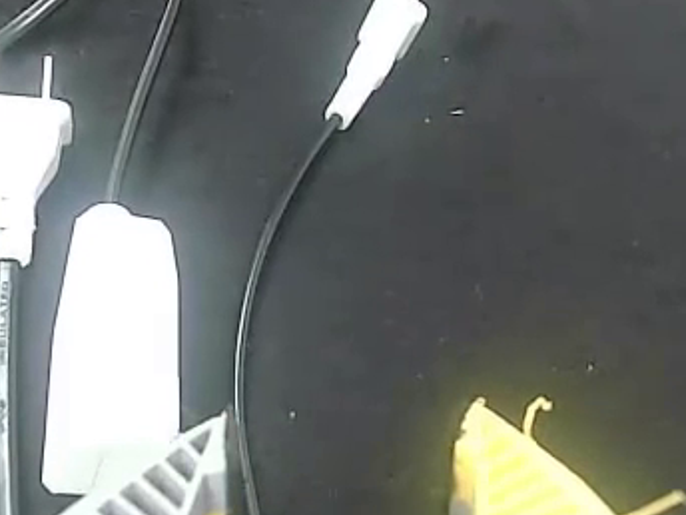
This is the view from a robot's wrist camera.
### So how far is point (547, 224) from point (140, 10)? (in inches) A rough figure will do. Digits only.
5

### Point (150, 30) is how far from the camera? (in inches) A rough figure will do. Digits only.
10

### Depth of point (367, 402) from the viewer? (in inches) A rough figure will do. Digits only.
8

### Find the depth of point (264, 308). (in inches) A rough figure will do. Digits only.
8

